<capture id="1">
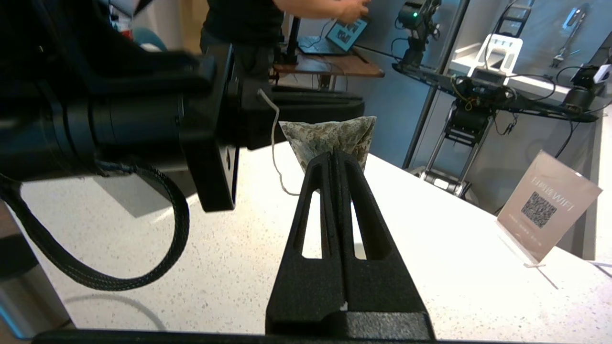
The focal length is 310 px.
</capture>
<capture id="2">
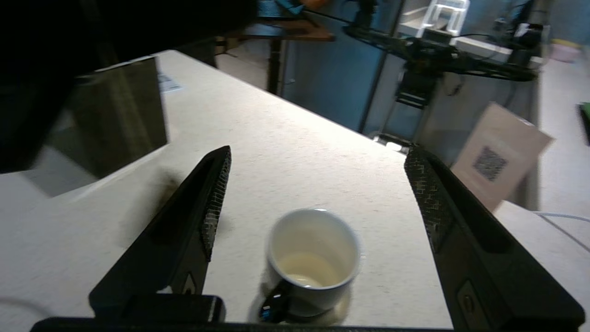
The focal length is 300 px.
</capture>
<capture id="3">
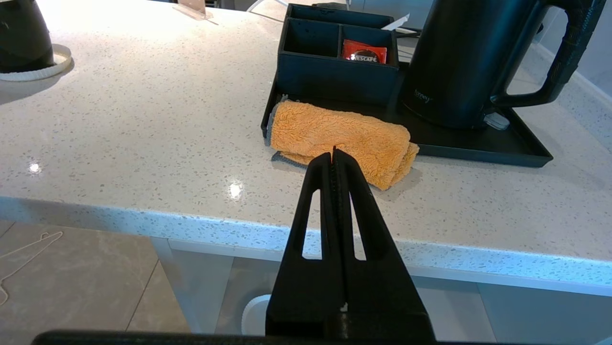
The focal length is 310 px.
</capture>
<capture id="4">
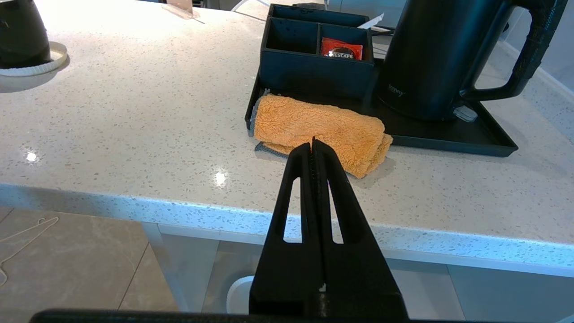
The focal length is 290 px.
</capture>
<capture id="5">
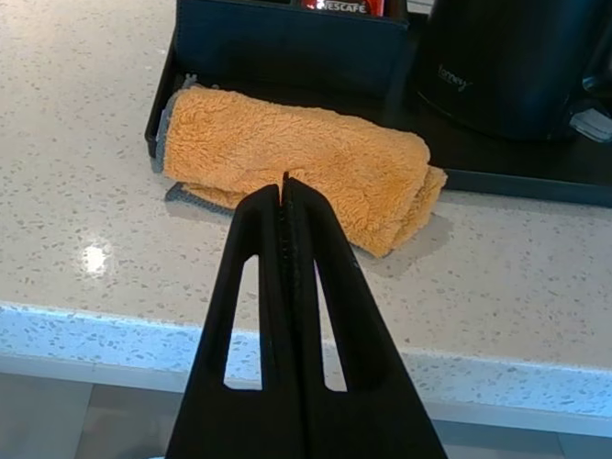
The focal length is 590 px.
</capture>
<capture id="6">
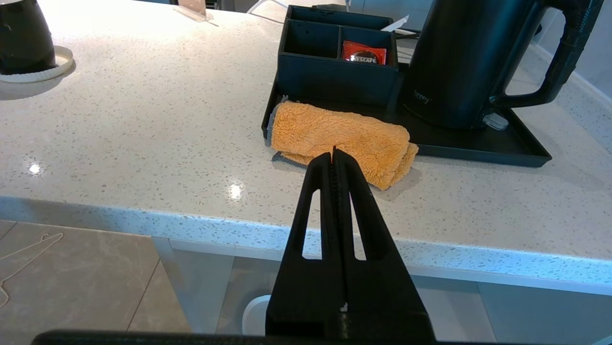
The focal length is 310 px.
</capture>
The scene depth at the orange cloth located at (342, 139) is 320 millimeters.
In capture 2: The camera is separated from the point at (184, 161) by 488 millimeters.
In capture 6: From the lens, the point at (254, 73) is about 480 millimeters away.
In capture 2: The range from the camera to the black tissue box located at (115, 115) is 413 millimeters.
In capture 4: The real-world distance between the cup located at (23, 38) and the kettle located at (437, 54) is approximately 546 millimeters.
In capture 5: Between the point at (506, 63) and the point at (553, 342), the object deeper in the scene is the point at (506, 63).
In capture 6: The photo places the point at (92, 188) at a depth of 293 millimeters.
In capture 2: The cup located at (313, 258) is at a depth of 303 millimeters.
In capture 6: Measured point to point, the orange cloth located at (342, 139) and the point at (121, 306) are 1055 millimeters apart.
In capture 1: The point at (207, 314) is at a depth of 374 millimeters.
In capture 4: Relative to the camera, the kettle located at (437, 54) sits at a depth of 358 millimeters.
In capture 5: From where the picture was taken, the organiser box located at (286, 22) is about 409 millimeters away.
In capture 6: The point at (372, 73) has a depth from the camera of 411 millimeters.
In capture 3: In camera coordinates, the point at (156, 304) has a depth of 1026 millimeters.
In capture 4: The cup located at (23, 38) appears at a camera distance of 396 millimeters.
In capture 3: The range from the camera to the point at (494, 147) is 392 millimeters.
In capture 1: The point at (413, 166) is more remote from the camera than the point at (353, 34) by 438 millimeters.
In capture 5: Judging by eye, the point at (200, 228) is 322 millimeters from the camera.
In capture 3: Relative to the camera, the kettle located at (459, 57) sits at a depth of 362 millimeters.
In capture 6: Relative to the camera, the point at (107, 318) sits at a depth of 988 millimeters.
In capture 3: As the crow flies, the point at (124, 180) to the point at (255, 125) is 154 millimeters.
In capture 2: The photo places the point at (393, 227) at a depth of 441 millimeters.
